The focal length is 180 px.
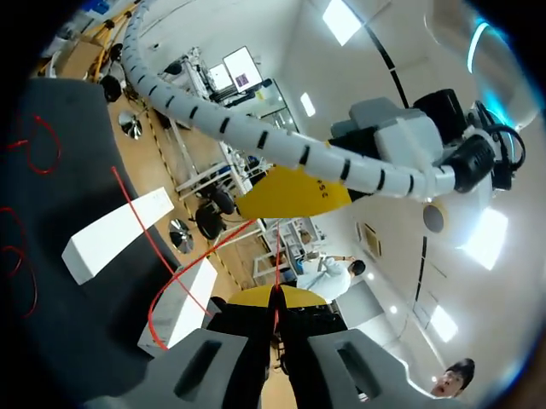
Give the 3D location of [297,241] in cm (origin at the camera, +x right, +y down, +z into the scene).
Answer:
(54.9, 92.3, 493.9)

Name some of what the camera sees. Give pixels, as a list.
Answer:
- ribbed hose (299,154)

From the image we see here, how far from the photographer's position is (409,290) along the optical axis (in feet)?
8.168

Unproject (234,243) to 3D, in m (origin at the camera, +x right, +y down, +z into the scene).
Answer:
(-0.731, 0.588, 2.940)

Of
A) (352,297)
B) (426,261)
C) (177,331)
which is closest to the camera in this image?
(177,331)

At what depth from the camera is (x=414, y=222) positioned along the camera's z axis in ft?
6.508

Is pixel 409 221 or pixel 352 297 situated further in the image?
pixel 352 297

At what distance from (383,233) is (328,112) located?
270.0 cm

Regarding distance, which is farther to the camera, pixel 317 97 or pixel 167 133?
pixel 317 97

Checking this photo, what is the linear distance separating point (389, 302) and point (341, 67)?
5061 millimetres

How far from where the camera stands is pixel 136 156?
4.285ft

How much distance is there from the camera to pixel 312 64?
2.602m

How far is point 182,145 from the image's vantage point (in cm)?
206.0

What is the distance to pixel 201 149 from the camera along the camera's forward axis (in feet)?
10.390

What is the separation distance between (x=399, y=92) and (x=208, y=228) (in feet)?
7.693

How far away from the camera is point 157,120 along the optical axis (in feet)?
5.913

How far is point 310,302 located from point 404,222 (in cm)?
291.3

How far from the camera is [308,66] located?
278.8 cm
